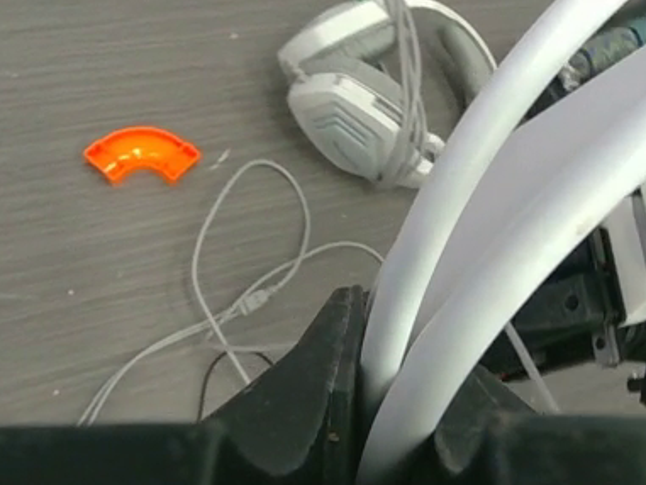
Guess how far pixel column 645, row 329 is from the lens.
Around 388 millimeters.
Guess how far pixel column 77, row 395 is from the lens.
Around 548 millimeters.
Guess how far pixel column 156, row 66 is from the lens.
Around 643 millimeters.
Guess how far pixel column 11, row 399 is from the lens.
Around 538 millimeters.
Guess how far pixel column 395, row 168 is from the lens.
Around 596 millimeters.
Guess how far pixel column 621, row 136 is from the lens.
Around 73 millimeters.
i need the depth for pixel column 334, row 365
The camera is 101 millimeters from pixel column 334, row 365.
